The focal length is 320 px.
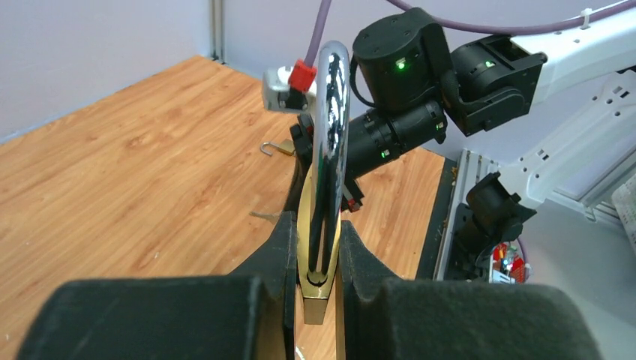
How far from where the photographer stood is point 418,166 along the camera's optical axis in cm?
72.4

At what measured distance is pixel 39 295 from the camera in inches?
15.25

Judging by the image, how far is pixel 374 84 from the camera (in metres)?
0.271

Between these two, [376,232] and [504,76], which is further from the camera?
[376,232]

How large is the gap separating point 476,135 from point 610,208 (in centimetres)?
34.6

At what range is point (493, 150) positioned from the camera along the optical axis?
78.4 centimetres

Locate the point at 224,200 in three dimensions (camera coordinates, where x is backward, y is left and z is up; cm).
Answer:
(-54.6, 16.7, -2.9)

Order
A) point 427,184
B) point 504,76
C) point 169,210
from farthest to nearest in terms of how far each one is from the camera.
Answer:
1. point 427,184
2. point 169,210
3. point 504,76

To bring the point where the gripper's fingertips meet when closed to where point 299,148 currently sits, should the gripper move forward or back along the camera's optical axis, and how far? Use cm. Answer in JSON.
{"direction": "forward", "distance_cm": 15.4}

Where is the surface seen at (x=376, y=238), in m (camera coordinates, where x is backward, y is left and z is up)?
(-0.553, -0.089, -0.095)

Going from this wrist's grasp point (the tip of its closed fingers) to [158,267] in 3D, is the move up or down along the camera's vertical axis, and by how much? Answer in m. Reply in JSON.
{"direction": "down", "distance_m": 0.097}

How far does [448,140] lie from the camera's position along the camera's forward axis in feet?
2.683

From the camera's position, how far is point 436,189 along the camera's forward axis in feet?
2.233

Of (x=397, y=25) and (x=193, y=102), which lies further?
(x=193, y=102)

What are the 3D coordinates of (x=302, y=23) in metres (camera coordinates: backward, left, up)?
(-0.792, 0.052, 0.392)

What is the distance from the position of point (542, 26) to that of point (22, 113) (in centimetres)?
76.3

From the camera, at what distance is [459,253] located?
0.559 metres

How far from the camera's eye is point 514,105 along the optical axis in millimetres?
283

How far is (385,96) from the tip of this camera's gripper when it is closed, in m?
0.166

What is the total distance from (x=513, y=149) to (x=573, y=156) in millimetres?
376

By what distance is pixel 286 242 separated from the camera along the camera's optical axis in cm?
10.5

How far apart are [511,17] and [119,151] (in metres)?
0.772

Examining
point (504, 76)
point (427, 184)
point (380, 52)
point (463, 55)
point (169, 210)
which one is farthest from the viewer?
point (427, 184)

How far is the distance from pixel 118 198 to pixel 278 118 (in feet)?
1.207

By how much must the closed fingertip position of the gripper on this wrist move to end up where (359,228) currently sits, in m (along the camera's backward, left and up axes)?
(-0.413, -0.063, -0.059)

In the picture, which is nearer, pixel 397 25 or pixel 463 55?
pixel 397 25

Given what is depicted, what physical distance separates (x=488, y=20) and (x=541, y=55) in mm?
432
